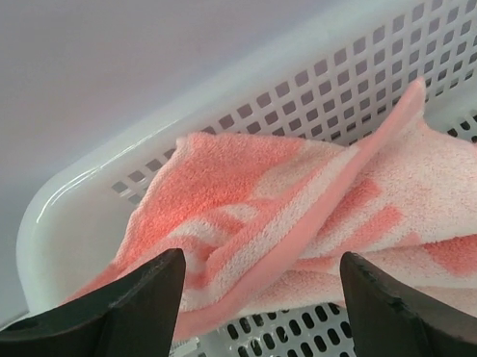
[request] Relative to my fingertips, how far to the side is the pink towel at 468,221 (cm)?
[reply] right: 10.5 cm
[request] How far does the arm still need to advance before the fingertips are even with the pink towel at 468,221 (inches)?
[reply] roughly 1.6 in
